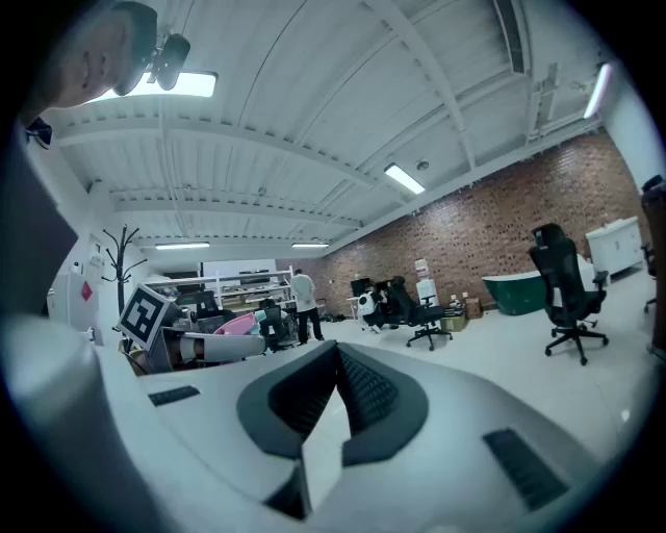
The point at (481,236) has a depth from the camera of two hundred four centimetres.
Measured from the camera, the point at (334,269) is four hundred eighty-three centimetres away.
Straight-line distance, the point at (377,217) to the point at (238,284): three hundred sixty-eight centimetres.
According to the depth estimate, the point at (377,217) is three hundred seventy-nine centimetres from the camera.
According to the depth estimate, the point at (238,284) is three hundred twenty-nine centimetres from the camera.
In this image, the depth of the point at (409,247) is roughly three hundred six centimetres.
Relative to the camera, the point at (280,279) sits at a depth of four hundred five centimetres.
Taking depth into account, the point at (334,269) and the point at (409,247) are two hundred thirty-nine centimetres apart.
